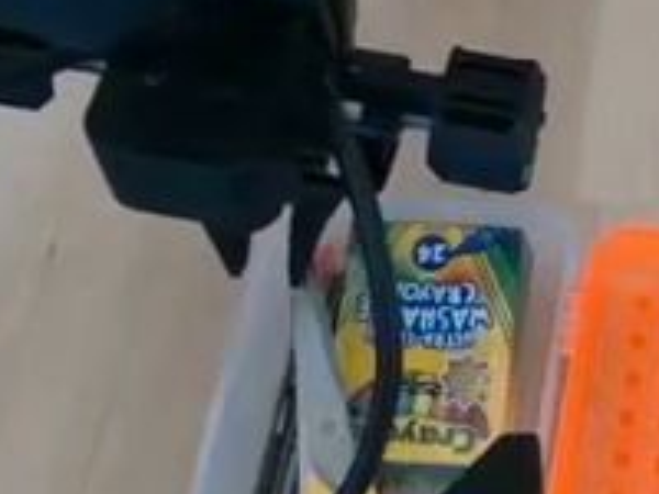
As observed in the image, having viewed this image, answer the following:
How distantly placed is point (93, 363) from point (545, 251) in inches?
8.14

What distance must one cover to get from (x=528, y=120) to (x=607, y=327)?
0.463ft

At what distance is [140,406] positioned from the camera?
482 mm

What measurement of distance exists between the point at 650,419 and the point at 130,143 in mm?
243

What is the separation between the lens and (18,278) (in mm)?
521

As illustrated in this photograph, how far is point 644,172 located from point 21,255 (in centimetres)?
28.8

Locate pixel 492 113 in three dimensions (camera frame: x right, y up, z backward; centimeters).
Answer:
(5.1, 4.1, -32.9)

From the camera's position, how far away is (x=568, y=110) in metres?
0.49

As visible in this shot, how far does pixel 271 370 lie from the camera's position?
470mm

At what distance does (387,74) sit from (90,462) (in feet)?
0.77

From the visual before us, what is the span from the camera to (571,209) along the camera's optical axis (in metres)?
0.47

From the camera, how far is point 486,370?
40.6 centimetres

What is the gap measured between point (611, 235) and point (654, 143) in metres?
0.07

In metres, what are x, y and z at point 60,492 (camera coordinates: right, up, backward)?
(-0.111, -0.105, -0.475)

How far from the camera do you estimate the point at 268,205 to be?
0.29 metres

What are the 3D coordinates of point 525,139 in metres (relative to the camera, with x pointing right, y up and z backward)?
(0.061, 0.033, -0.325)

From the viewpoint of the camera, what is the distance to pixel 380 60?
0.34 m

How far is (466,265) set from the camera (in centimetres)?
42.4
